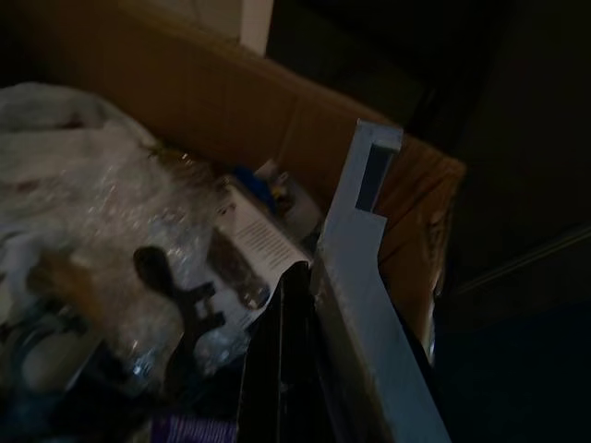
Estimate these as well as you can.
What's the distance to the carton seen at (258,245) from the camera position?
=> approximately 10.8 in
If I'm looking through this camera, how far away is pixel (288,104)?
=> approximately 11.3 in
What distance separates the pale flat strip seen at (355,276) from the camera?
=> approximately 2.9 in
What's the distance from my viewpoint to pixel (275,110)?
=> approximately 11.6 in
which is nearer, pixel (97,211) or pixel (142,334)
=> pixel (142,334)
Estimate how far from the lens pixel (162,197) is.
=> approximately 10.6 in
